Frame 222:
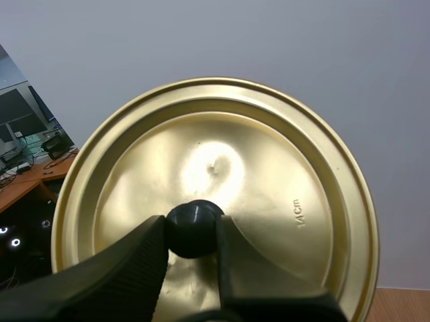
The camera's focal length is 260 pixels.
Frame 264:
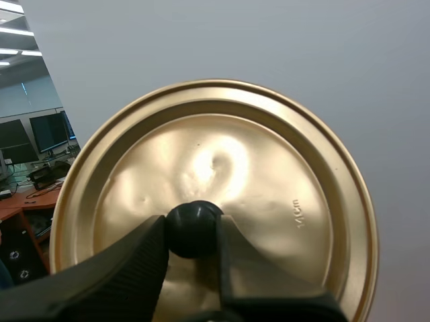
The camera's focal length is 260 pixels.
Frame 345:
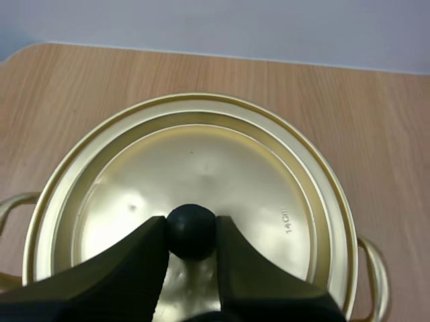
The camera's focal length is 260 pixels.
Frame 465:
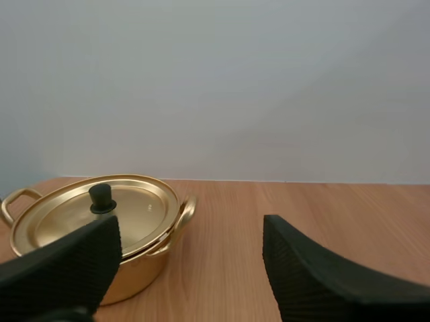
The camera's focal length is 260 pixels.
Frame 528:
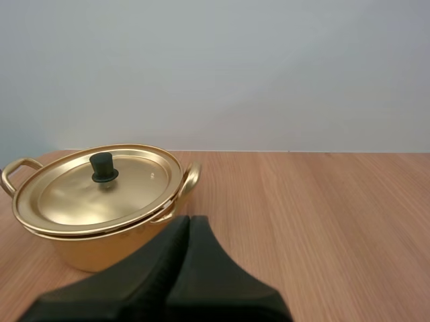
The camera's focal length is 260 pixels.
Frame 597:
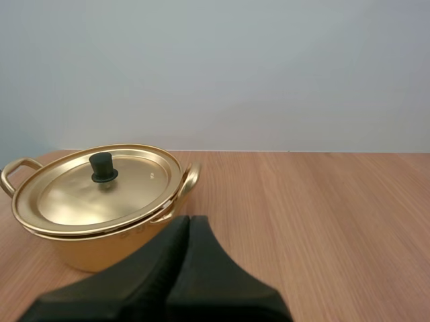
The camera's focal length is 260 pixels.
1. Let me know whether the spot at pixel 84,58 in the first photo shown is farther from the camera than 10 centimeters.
yes
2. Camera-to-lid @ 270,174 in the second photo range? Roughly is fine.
~14 centimeters
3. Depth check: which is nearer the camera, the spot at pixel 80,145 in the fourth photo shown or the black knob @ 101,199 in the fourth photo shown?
the black knob @ 101,199 in the fourth photo shown
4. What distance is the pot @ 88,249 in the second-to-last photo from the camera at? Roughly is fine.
~24 centimeters
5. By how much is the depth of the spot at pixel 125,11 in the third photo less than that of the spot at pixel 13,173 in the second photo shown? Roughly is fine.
214 centimeters
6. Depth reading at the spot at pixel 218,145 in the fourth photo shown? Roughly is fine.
~48 centimeters
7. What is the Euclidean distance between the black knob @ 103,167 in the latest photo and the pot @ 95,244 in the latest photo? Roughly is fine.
~8 centimeters
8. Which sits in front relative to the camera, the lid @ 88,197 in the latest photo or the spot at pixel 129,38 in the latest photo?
the lid @ 88,197 in the latest photo
